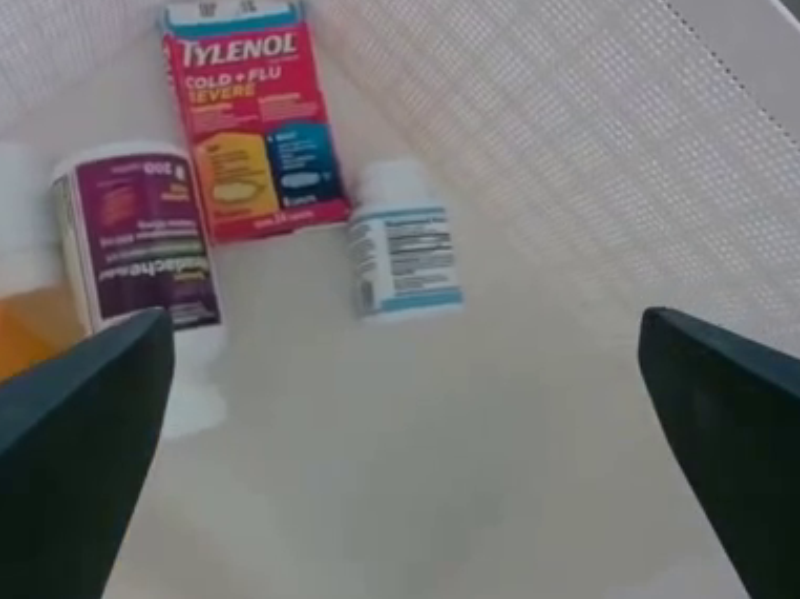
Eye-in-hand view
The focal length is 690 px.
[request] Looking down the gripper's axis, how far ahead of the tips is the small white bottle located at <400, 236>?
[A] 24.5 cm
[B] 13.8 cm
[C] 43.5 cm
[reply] A
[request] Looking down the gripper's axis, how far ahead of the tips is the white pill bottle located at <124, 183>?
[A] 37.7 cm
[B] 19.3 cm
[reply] B
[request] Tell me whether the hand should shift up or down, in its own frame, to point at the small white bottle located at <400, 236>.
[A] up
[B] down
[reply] B
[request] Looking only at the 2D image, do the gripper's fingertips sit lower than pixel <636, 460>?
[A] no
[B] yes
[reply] A
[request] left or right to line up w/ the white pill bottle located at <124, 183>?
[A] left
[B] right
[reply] A
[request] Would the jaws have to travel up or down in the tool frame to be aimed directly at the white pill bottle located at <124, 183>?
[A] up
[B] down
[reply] B
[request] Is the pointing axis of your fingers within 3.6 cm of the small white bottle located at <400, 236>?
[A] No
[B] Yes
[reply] A
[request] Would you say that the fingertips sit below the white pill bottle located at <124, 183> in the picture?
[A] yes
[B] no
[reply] A
